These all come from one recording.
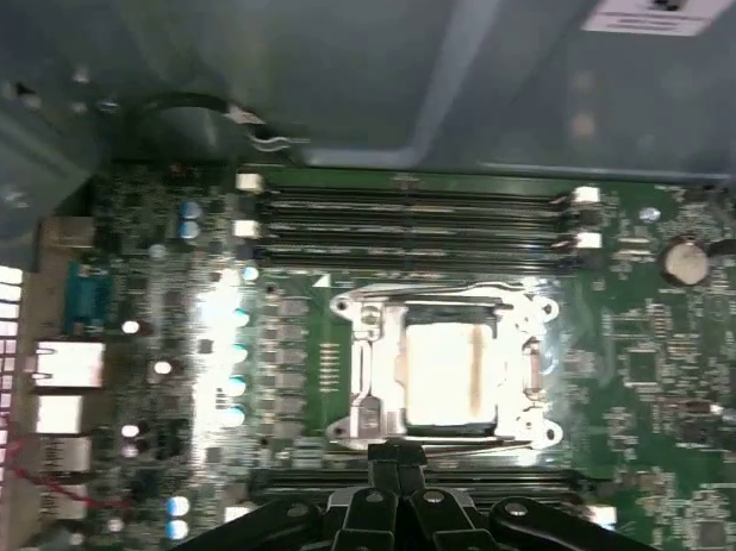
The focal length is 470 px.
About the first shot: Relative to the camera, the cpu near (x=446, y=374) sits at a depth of 204 mm.
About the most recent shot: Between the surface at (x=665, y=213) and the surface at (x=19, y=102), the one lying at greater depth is the surface at (x=665, y=213).
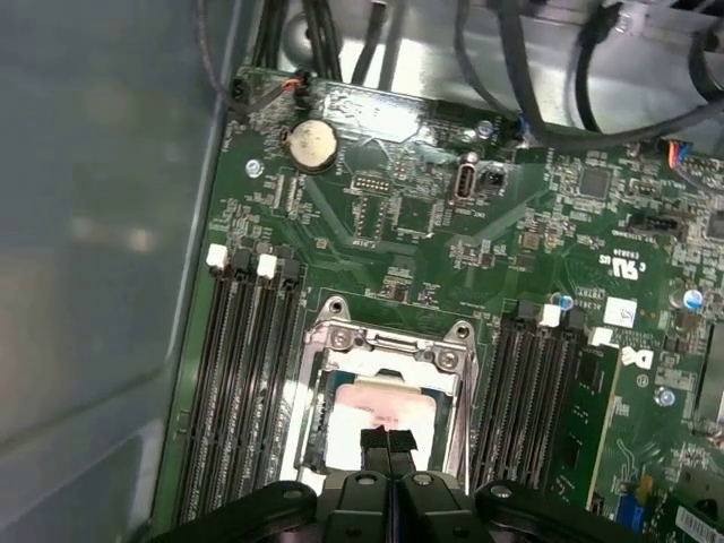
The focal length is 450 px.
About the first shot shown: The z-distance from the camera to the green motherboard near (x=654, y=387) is 218 mm.
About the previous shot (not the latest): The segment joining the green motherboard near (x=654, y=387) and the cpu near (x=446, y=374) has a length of 102 mm.
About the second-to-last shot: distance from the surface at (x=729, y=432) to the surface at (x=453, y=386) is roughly 135 mm
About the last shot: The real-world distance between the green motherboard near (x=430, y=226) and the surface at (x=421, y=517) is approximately 126 mm.
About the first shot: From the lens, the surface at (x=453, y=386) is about 203 mm away.
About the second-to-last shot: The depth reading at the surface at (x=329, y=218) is 217 mm.
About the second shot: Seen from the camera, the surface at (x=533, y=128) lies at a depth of 173 mm.
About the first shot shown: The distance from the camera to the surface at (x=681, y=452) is 215 mm.
